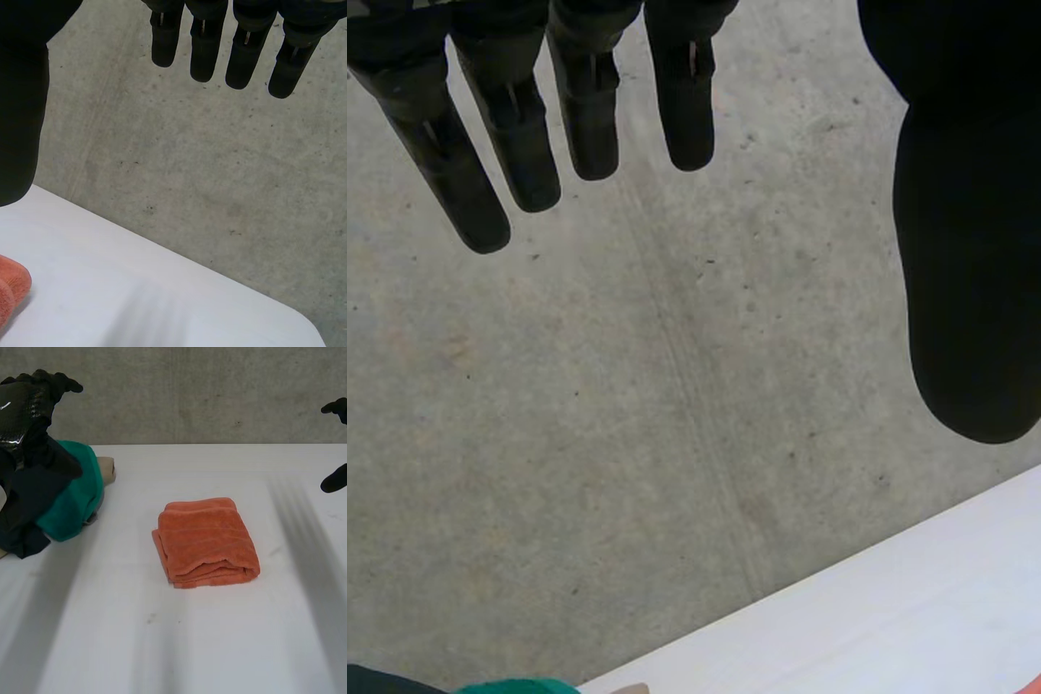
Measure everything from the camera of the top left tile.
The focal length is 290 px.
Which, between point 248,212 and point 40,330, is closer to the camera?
point 40,330

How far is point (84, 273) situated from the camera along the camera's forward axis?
469mm

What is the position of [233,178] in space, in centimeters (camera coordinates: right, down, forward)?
(13.8, 1.2, 66.7)

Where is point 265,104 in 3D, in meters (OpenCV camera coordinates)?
(0.201, -0.152, 0.637)

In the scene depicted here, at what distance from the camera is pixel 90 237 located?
0.598 m

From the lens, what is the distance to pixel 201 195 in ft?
2.242

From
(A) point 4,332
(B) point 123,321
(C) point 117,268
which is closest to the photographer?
(A) point 4,332

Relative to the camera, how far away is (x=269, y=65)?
0.626m

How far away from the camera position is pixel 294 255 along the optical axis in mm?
667

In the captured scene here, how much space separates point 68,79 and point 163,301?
0.562 m

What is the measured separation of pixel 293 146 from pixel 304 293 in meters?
0.341

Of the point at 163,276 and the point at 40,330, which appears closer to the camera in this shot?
the point at 40,330

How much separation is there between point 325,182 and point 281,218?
0.120m

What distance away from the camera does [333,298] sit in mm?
666

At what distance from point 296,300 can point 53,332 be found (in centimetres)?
56.0

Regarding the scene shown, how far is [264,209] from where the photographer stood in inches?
26.19

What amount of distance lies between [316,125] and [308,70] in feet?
0.384

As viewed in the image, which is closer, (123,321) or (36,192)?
(123,321)

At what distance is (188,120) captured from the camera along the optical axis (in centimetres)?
66.7

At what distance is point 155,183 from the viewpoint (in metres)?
0.698

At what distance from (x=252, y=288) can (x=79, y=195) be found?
0.485 metres

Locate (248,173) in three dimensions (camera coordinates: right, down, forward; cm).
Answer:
(16.9, 0.1, 66.1)

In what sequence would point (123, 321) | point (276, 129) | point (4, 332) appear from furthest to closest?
1. point (276, 129)
2. point (123, 321)
3. point (4, 332)
